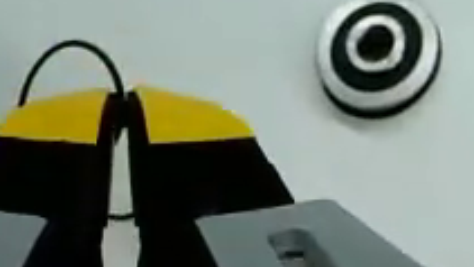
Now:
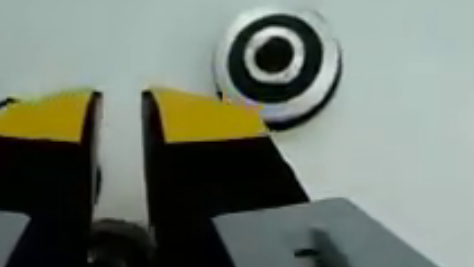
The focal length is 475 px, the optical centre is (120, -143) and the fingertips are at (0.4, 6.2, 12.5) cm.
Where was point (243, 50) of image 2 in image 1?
[345, 42]
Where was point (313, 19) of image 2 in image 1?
[409, 3]
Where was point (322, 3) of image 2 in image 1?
out of view
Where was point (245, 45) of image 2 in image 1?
[346, 38]
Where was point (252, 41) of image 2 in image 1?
[352, 32]
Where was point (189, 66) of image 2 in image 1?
[291, 67]
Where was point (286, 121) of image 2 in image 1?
[390, 108]
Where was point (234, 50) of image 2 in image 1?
[336, 43]
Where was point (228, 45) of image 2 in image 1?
[328, 40]
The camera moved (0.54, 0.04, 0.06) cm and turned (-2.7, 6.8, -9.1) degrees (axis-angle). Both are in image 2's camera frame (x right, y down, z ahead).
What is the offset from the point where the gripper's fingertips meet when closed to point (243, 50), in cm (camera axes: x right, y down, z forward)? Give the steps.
Match in image 1: (345, 42)
Lens distortion: too large to triangulate
Estimated depth ≈ 14.0 cm
Right of the camera ≈ 4.0 cm
Down from the camera ≈ 6.2 cm
Offset = (right, down, depth) − fingertips = (4.0, 6.2, 14.0) − (0.4, 6.2, 12.5) = (3.6, 0.0, 1.5) cm
Is that point where the fingertips would close? maybe
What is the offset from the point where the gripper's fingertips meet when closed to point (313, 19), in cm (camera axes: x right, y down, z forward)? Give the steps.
Match in image 1: (409, 3)
Lens distortion: too large to triangulate
Estimated depth ≈ 13.9 cm
Right of the camera ≈ 6.3 cm
Down from the camera ≈ 5.3 cm
Offset = (right, down, depth) − fingertips = (6.3, 5.3, 13.9) − (0.4, 6.2, 12.5) = (5.9, -0.9, 1.4) cm
Is that point where the fingertips would close? no
